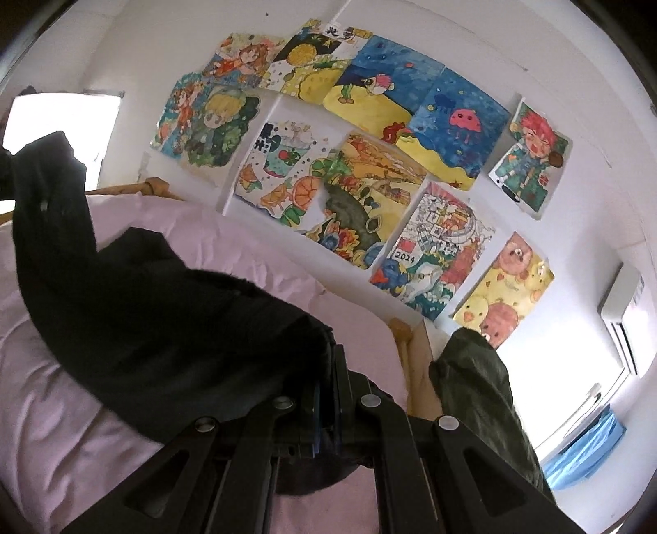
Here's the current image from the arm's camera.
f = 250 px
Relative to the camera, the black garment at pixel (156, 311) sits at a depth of 102 mm.
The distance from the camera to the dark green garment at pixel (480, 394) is 437 mm.
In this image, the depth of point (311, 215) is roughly 748 mm.
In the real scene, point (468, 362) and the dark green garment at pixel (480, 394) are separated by 84 mm, point to point.
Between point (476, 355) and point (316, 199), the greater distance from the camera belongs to point (316, 199).
